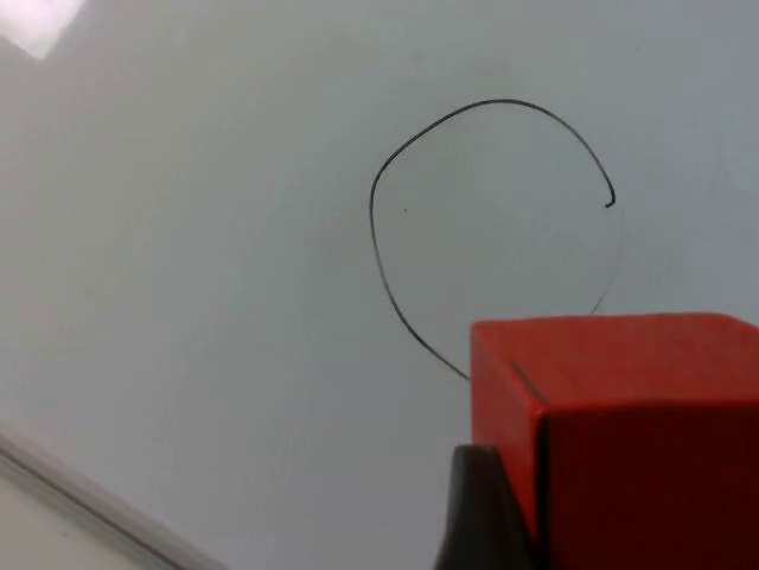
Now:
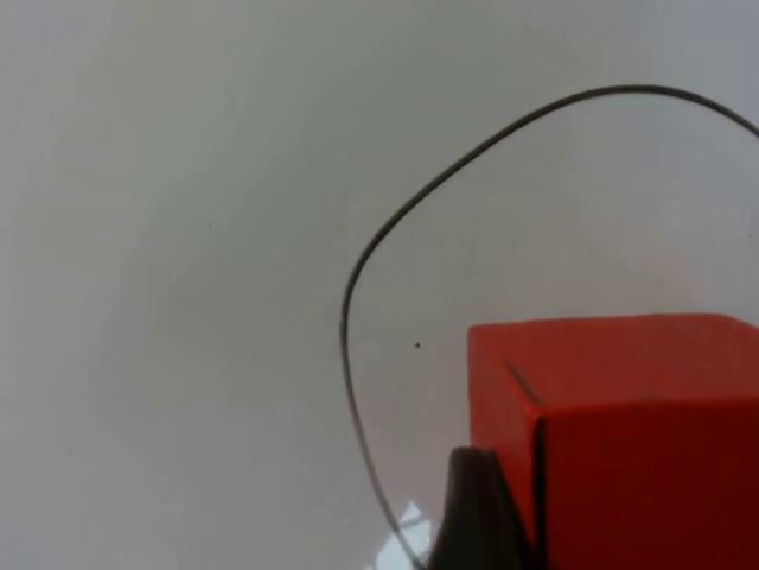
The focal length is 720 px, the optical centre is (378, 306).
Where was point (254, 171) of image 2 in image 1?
[332, 136]
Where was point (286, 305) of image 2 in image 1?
[344, 196]
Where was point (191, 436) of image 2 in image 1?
[296, 256]
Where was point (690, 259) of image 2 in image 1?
[531, 179]
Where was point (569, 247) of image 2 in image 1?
[475, 172]
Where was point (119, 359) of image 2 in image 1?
[265, 219]
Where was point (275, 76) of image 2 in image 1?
[344, 96]
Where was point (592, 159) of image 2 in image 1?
[485, 134]
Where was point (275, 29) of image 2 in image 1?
[345, 76]
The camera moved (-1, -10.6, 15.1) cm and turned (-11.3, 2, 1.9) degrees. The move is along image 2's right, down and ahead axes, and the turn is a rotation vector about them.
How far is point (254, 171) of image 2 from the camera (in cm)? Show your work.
In image 1: (332, 136)
Lens distortion: small
With the camera's turn undone = (332, 136) rotated by (11.3, -2, -1.9) degrees = (294, -22)
Disparity in y = -22 − 171 = -193 px
Pixels from centre = -22 − 306 = -328 px
Depth = (focal length × move down − pixels from centre × move ahead) ÷ disparity = (720 × (-10.6) − (-328) × 15.1) ÷ (-193) = (-7632 − (-4952.8)) ÷ (-193) = -2679.2 ÷ (-193) = 13.9 cm
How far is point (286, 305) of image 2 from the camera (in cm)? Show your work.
In image 1: (344, 196)
Lens distortion: small
With the camera's turn undone = (344, 196) rotated by (11.3, -2, -1.9) degrees = (310, 45)
Disparity in y = 45 − 305 = -260 px
Pixels from centre = 45 − 306 = -261 px
Depth = (focal length × move down − pixels from centre × move ahead) ÷ disparity = (720 × (-10.6) − (-261) × 15.1) ÷ (-260) = (-7632 − (-3941.1)) ÷ (-260) = -3690.9 ÷ (-260) = 14.2 cm
